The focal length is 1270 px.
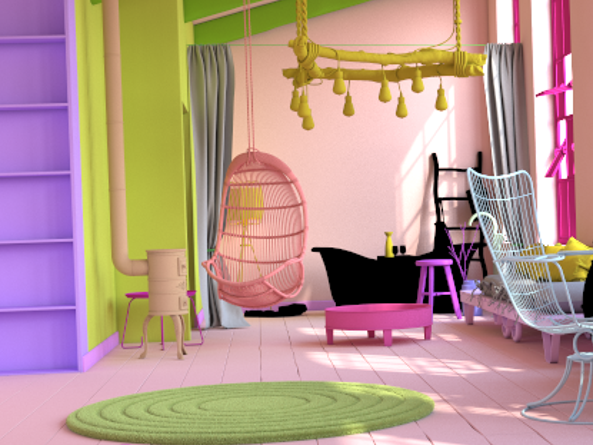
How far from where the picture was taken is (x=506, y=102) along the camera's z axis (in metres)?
12.5

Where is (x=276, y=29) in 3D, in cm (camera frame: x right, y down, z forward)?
(-22, -218, 1442)

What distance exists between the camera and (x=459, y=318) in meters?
12.4

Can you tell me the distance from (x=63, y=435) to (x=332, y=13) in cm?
907

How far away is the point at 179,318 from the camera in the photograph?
9.60 m

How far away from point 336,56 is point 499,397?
11.6ft

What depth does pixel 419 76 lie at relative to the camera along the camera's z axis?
9834 millimetres

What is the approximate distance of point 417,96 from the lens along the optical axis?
569 inches

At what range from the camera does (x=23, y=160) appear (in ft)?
30.0

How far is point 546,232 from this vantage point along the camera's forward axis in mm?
12243

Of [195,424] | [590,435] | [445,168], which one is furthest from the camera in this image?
[445,168]

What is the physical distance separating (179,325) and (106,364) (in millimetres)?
607

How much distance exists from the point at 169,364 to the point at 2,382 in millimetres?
1282

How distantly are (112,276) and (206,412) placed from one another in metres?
4.71

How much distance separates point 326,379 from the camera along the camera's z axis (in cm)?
792

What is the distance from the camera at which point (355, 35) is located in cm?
1445

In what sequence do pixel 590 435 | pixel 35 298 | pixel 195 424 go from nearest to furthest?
pixel 590 435, pixel 195 424, pixel 35 298

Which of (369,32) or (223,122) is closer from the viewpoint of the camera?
(223,122)

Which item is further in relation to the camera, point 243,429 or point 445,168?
point 445,168

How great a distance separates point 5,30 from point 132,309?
2.96 m

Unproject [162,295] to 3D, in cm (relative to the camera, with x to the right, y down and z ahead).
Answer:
(-101, 55, 960)

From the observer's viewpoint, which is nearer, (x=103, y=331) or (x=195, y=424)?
(x=195, y=424)

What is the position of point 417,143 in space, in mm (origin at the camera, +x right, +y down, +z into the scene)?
(1391, -897, 14461)
